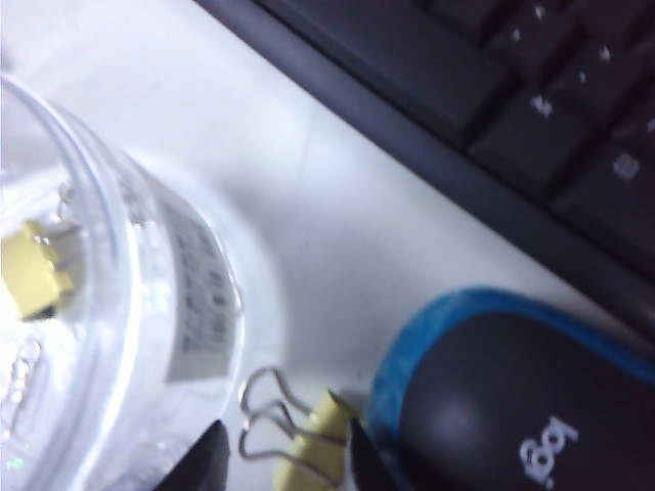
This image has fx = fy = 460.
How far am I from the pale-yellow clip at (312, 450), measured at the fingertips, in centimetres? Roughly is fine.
About 3 centimetres straight-line.
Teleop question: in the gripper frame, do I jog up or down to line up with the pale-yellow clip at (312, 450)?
Go down.
